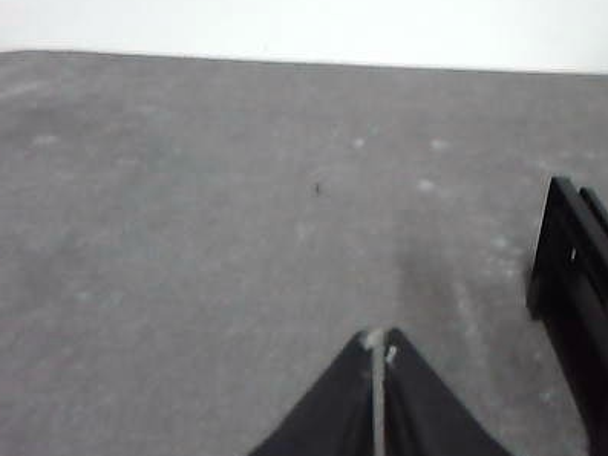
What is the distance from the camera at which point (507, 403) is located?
31.2cm

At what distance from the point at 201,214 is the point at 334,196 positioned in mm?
90

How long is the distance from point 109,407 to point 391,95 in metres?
0.419

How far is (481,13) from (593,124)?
0.169 metres

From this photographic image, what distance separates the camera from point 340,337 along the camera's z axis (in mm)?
350

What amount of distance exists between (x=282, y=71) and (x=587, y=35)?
312 mm

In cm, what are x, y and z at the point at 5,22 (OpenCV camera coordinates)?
(-29.9, -20.9, 73.1)

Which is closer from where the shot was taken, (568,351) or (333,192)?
(568,351)

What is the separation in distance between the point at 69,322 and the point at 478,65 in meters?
0.497

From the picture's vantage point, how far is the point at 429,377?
102mm

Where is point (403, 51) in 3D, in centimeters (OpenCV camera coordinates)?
(10.2, -18.3, 70.2)

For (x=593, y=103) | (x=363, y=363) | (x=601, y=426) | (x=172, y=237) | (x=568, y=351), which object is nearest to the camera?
(x=363, y=363)

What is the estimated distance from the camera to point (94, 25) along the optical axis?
72.3 centimetres

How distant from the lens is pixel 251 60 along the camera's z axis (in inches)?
28.53

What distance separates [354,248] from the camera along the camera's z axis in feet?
1.377

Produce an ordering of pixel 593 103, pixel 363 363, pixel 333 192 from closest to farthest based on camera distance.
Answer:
pixel 363 363 < pixel 333 192 < pixel 593 103

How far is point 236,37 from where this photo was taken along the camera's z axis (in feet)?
2.340

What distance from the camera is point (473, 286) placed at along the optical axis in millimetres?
386

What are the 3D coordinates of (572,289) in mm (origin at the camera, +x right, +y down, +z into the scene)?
(134, 31, 339)

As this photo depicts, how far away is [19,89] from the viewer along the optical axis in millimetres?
644

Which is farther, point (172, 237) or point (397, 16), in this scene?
point (397, 16)

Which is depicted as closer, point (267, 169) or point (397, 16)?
point (267, 169)

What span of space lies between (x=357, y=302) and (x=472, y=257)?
0.083 metres
